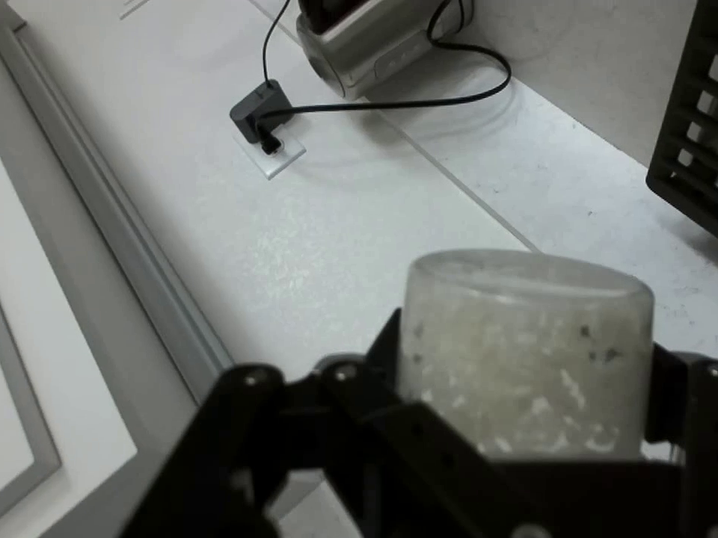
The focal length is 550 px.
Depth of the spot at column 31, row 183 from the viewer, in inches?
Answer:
Roughly 26.2in
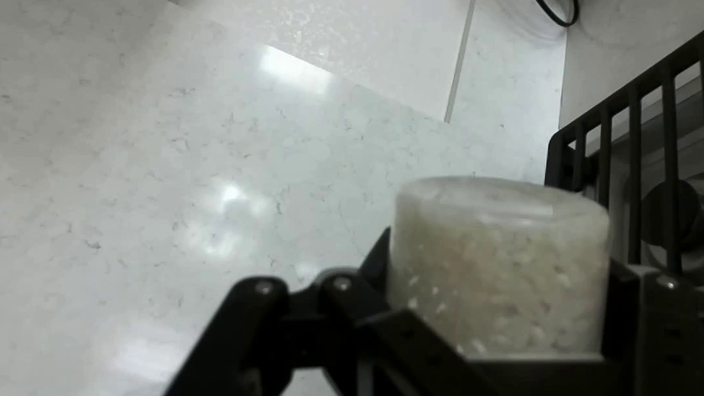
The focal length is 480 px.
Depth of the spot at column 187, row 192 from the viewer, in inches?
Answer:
Roughly 17.8in
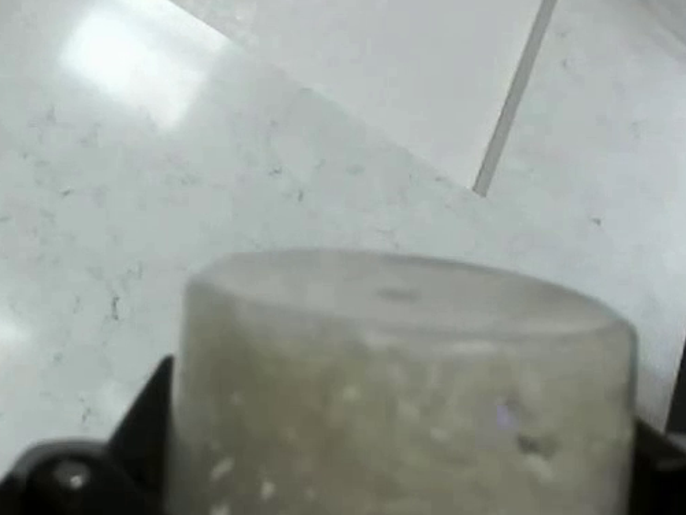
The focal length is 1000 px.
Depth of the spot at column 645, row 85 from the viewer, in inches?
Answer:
Roughly 27.5in
